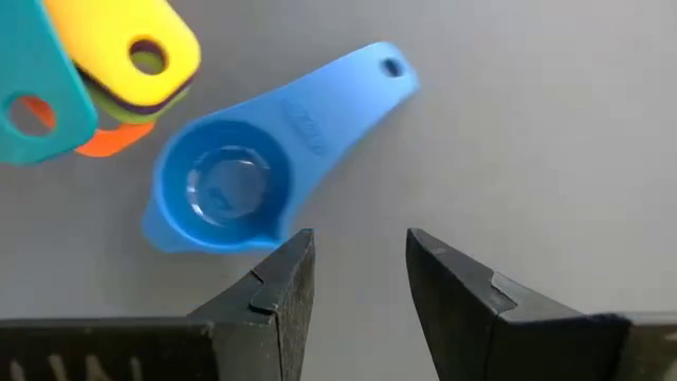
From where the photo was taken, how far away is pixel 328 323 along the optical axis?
165 millimetres

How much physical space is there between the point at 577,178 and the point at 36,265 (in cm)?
27.4

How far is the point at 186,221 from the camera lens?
0.468ft

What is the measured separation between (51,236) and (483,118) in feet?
0.719

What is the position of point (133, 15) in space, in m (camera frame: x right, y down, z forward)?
(-0.063, -0.054, 0.106)

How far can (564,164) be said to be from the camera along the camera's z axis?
0.638ft

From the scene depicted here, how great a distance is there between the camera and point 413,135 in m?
0.182

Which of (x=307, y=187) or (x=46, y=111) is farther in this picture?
(x=307, y=187)

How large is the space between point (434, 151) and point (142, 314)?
161mm

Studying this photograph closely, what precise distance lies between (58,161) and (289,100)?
10.8cm

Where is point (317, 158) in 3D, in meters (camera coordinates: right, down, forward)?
(-0.008, -0.014, 0.148)

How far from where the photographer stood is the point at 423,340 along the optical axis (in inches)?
6.72

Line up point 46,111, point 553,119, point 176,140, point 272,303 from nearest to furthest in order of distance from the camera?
1. point 272,303
2. point 46,111
3. point 176,140
4. point 553,119

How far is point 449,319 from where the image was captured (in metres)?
0.076

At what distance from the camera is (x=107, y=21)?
0.103 m

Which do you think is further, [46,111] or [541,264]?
[541,264]

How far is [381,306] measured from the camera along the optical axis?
0.169m

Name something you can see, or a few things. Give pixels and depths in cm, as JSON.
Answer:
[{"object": "small blue cup", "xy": [222, 191], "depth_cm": 15.8}]
